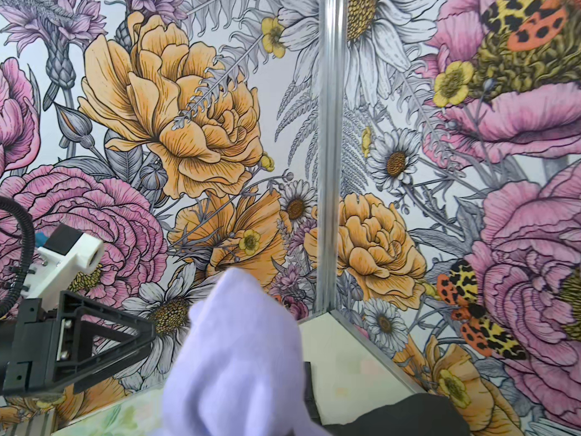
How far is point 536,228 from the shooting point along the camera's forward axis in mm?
433

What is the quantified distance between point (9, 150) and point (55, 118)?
8.5 centimetres

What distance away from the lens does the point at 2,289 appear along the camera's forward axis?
42.8 centimetres

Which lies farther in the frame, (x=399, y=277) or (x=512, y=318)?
(x=399, y=277)

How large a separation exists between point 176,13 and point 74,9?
0.155 m

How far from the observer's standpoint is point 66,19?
39.1cm

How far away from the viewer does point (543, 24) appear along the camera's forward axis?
389 millimetres

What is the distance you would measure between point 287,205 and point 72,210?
0.465m

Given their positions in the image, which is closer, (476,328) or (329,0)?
(476,328)

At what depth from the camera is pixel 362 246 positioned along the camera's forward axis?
0.727 m

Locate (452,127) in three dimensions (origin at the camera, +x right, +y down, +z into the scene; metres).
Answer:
(0.250, -0.133, 0.495)

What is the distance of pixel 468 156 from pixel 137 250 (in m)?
0.613

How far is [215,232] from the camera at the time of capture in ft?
2.070

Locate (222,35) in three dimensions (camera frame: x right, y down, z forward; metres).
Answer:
(-0.130, -0.319, 0.519)

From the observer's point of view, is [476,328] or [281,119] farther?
[281,119]

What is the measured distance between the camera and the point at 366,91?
2.025 feet

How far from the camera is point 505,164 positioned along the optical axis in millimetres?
447
